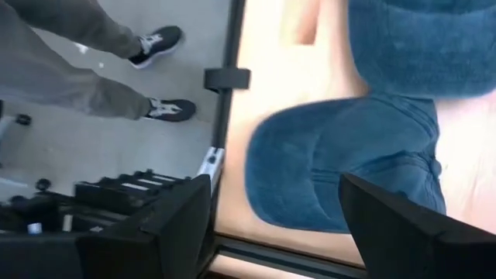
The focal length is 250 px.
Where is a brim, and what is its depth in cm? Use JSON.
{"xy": [319, 142], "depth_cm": 25.8}
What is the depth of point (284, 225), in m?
0.299
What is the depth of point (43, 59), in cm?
63.1
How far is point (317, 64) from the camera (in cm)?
30.1
